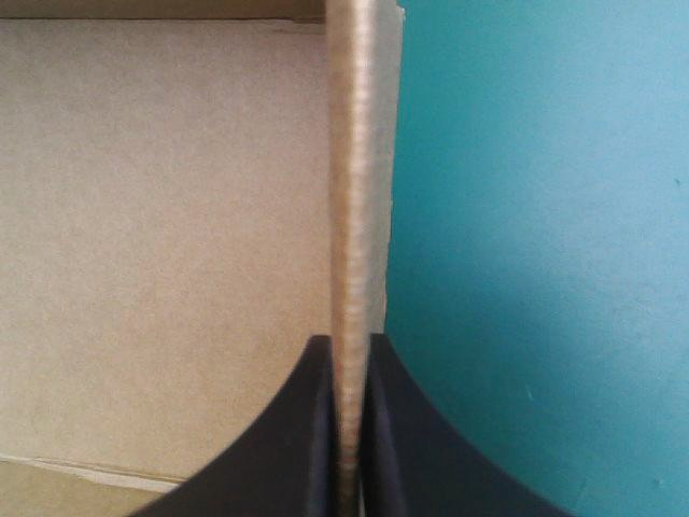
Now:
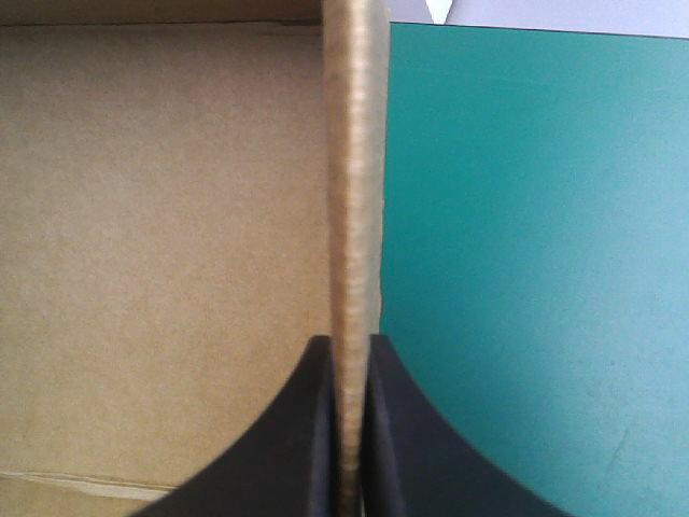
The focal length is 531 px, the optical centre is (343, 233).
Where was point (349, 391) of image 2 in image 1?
moved
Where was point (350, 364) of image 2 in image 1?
moved
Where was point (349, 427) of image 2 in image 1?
moved
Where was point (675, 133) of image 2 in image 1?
out of view
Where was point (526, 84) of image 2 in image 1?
out of view
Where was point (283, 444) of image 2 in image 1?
on the gripper
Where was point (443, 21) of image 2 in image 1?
out of view
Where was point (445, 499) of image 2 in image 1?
on the gripper
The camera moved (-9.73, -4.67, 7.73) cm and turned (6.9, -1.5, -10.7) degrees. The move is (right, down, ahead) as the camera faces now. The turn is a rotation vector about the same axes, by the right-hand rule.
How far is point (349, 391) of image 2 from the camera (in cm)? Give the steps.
Match in image 1: it moved, so can't triangulate
Estimated depth ≈ 9.5 cm
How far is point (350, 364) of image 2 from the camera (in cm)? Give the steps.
Match in image 1: it moved, so can't triangulate
Estimated depth ≈ 9.5 cm
